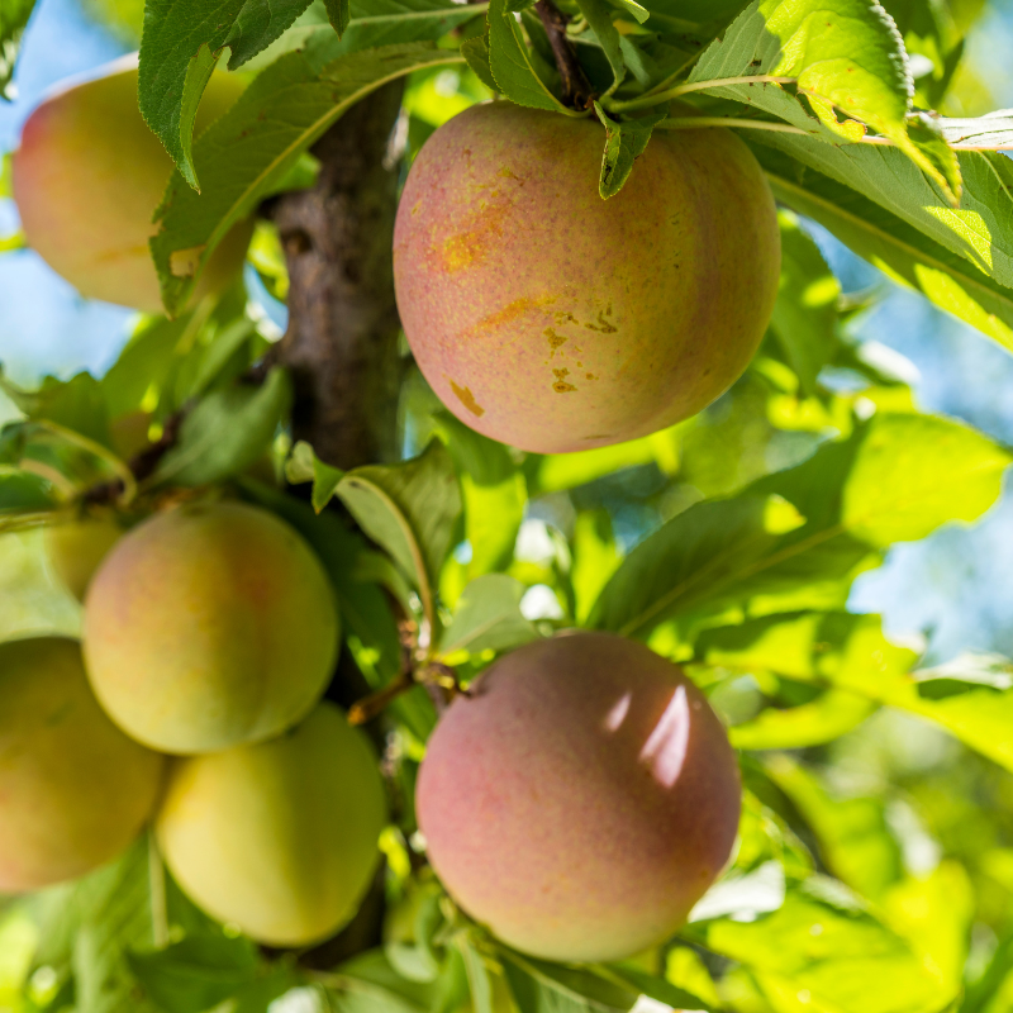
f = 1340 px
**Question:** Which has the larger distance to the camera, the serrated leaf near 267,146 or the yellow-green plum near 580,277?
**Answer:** The serrated leaf

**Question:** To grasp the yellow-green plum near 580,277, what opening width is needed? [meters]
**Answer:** 0.054 meters

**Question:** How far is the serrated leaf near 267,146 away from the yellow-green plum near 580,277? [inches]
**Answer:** 2.6 inches

